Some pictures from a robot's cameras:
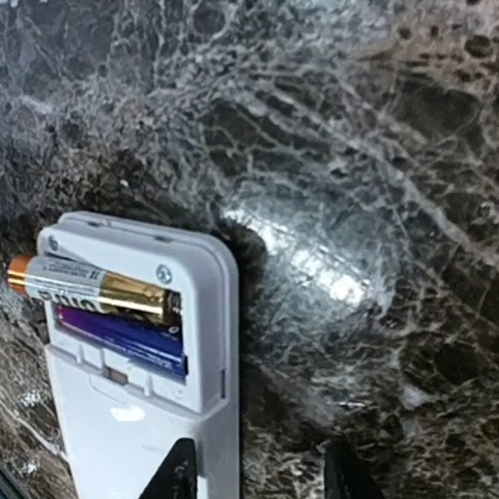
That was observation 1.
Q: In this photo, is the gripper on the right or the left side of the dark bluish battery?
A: Right
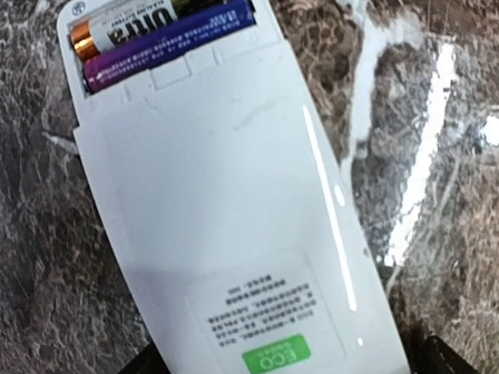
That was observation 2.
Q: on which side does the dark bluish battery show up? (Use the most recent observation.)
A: Left
